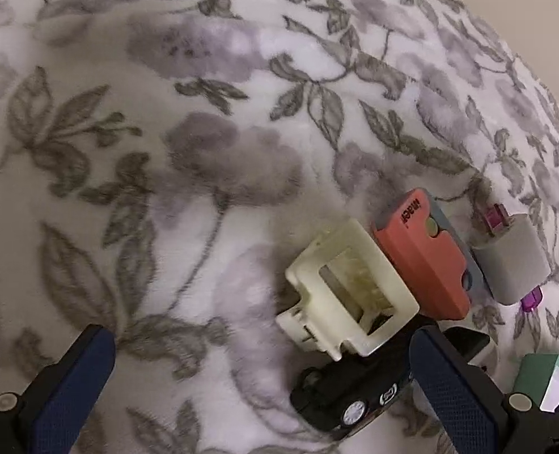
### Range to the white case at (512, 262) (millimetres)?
Approximately 174 millimetres.

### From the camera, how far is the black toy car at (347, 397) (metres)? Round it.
0.12 metres from the camera.

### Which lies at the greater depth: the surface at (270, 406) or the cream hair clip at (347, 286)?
The cream hair clip at (347, 286), by depth.

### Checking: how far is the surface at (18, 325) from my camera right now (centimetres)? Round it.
11 centimetres from the camera.

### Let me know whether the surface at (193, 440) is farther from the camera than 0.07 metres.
Yes

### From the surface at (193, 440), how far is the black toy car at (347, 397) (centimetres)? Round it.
The distance is about 7 centimetres.

